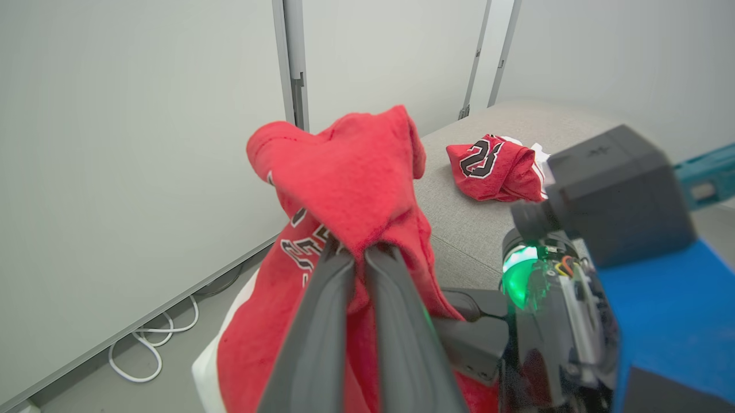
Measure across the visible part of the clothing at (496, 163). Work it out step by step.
True span: about 10.3 cm
Opposite edges: (495, 199), (497, 136)
Span in pixels = sqrt((497 - 495)^2 + (199 - 136)^2) = 63 px
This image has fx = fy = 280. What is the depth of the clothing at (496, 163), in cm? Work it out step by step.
Distance from the camera = focal length * true span / span in pixels = 280 * 10.3 / 63 = 45.8 cm
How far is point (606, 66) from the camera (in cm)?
102.3
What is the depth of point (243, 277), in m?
0.78
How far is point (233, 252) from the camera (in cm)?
71.1
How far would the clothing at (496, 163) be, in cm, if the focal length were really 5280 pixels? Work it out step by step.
Distance from the camera = focal length * true span / span in pixels = 5280 * 10.3 / 63 = 863.2 cm
